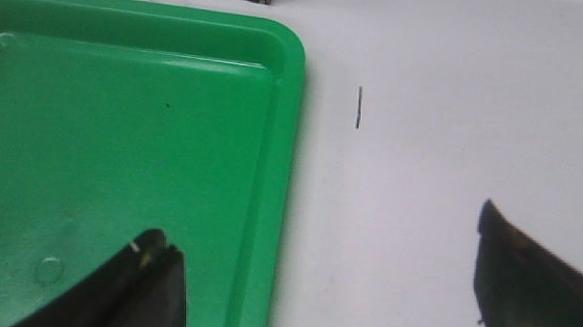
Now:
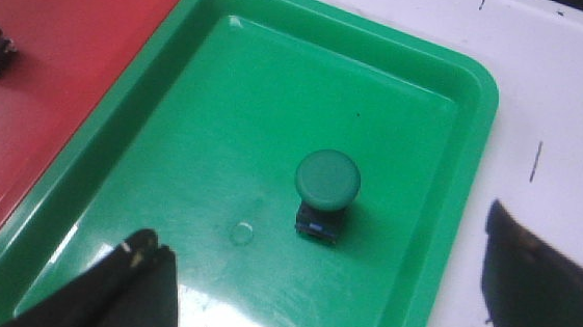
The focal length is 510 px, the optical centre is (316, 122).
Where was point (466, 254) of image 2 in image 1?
[306, 217]
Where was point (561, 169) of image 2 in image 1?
[384, 108]
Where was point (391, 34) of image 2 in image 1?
[182, 13]
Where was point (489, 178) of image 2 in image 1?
[317, 134]
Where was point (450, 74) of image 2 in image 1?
[254, 40]
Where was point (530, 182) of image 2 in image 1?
[357, 128]
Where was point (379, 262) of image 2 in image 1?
[216, 252]
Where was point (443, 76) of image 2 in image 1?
[248, 44]
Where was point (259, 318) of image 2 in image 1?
out of view
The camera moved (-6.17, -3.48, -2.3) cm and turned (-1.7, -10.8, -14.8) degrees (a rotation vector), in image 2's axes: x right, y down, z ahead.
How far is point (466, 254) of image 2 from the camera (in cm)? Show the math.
In image 1: (306, 217)
Lens distortion: small
Corrected for the turn = (306, 217) rotated by (1.7, 10.8, 14.8) degrees = (379, 209)
Shift in x = 379 − 466 = -87 px
Pixels from centre = 379 − 316 = 63 px
Depth = (focal length × move right − pixels from centre × move ahead) ÷ shift = (510 × (-6.17) − 63 × (-2.3)) ÷ (-87) = (-3146.7 − (-144.9)) ÷ (-87) = -3001.8 ÷ (-87) = 34.5 cm
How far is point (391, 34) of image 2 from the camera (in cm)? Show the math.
In image 1: (182, 13)
Lens distortion: small
Corrected for the turn = (182, 13) rotated by (1.7, 10.8, 14.8) degrees = (313, -18)
Shift in x = 313 − 391 = -78 px
Pixels from centre = 313 − 316 = -3 px
Depth = (focal length × move right − pixels from centre × move ahead) ÷ shift = (510 × (-6.17) − (-3) × (-2.3)) ÷ (-78) = (-3146.7 − 6.9) ÷ (-78) = -3153.6 ÷ (-78) = 40.4 cm
